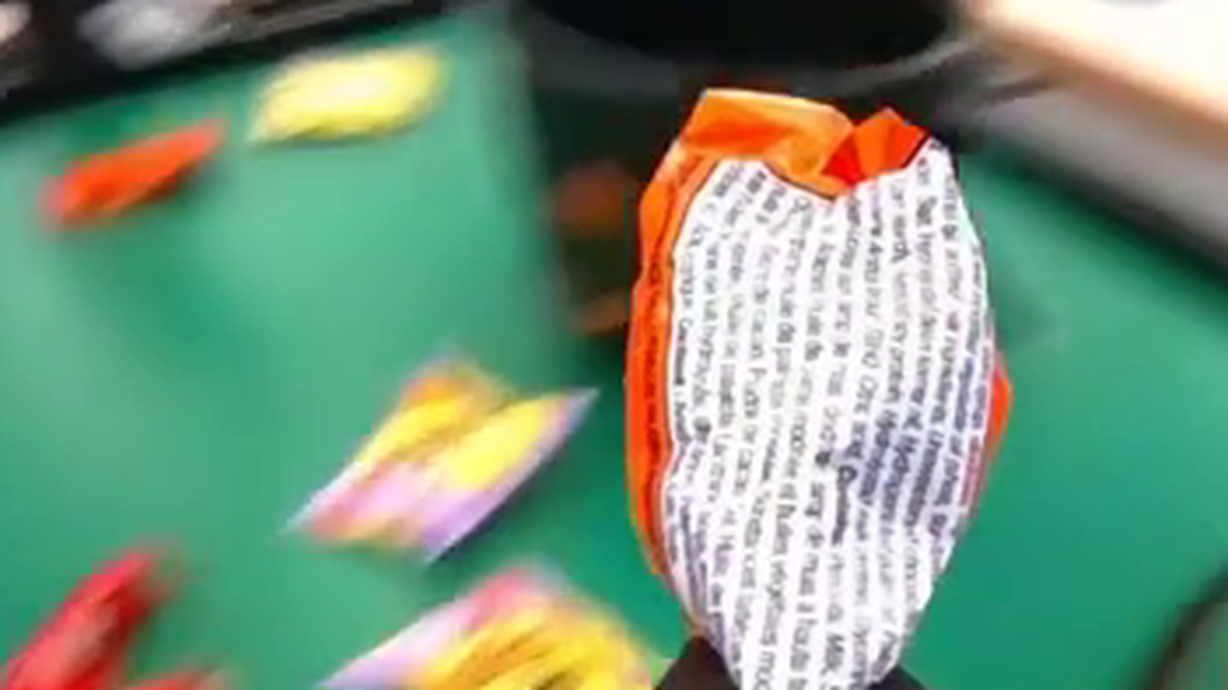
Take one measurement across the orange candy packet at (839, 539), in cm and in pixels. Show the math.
True size ≈ 2.7 cm
Edges: (645, 539), (956, 539)
Apparent size = 956 - 645 = 311 px
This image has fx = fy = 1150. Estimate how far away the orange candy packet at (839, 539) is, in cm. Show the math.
Depth = focal length * true size / apparent size = 1150 * 2.7 / 311 = 10.0 cm
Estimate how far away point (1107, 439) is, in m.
0.42
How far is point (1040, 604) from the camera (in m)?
0.36
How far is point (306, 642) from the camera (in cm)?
36.2
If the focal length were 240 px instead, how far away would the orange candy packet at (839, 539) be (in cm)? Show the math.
Depth = focal length * true size / apparent size = 240 * 2.7 / 311 = 2.1 cm
